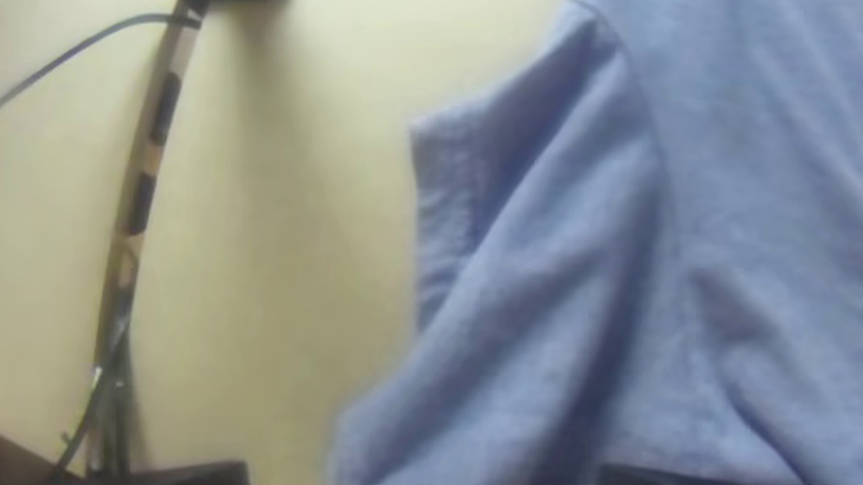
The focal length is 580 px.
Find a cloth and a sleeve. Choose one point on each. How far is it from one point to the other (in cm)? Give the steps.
Cloth: at (794, 261), depth ≈ 19.6 cm
Sleeve: at (474, 431), depth ≈ 19.4 cm
Gap in the image plane ≈ 14.4 cm
Depth gap = 19.6 - 19.4 = 0.2 cm
Straight-line distance = √(gap in the image plane² + depth gap²) = √(14.4² + 0.2²) = 14.4 cm
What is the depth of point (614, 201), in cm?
19.7
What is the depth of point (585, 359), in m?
0.19
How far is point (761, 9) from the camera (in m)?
0.19
